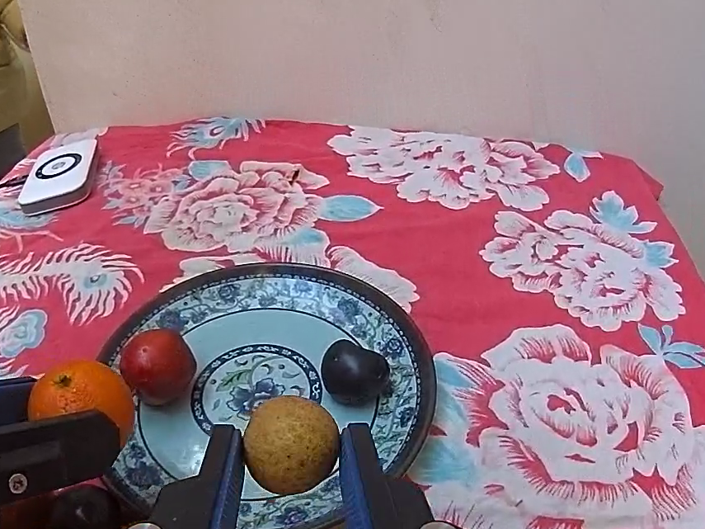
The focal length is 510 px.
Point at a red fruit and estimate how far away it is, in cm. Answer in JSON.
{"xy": [157, 363], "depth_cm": 19.9}
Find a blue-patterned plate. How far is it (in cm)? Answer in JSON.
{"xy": [258, 329], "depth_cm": 24.3}
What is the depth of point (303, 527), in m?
0.158
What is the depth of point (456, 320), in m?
0.242
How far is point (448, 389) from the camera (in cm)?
21.3
